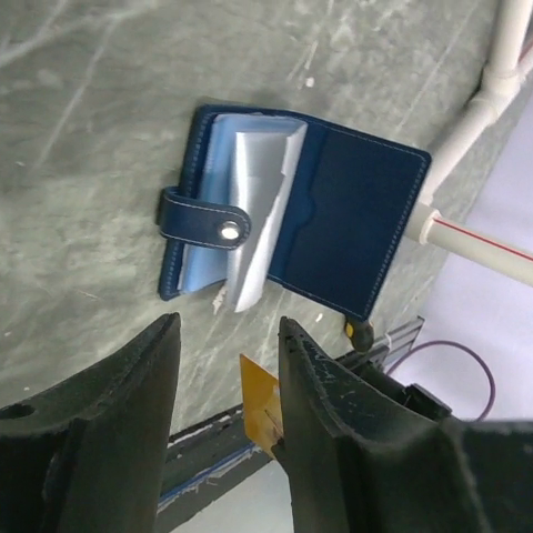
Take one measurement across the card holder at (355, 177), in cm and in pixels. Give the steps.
Real size ≈ 10.3 cm
Edge pixels: (280, 284), (304, 115)
Size in pixels = √((304 − 280)² + (284 − 115)²) = 171 px
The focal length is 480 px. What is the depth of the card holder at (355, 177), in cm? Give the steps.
Depth = focal length × real size ÷ size in pixels = 480 × 10.3 ÷ 171 = 28.9 cm
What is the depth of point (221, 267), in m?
0.28
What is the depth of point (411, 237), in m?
0.43
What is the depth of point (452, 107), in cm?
47.1
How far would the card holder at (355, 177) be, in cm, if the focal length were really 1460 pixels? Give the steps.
Depth = focal length × real size ÷ size in pixels = 1460 × 10.3 ÷ 171 = 87.9 cm
